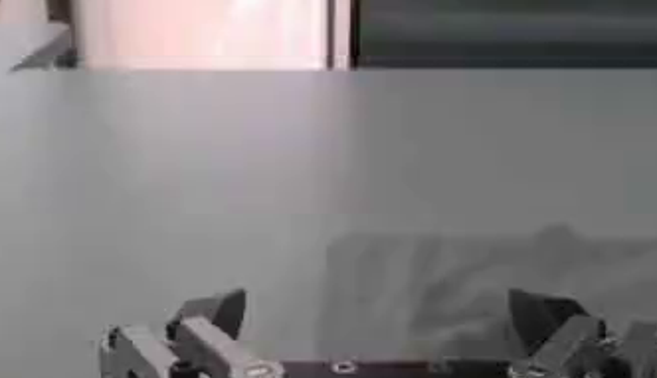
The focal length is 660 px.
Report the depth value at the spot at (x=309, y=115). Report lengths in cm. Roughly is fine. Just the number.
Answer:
49
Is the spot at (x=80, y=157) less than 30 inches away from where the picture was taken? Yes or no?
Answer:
Yes.
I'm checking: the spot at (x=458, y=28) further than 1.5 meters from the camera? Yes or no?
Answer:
No.
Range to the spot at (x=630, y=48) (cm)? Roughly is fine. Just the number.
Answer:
147
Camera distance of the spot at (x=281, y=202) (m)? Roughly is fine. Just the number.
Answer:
0.36
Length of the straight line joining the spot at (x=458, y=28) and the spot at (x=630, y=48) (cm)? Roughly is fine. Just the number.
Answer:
61
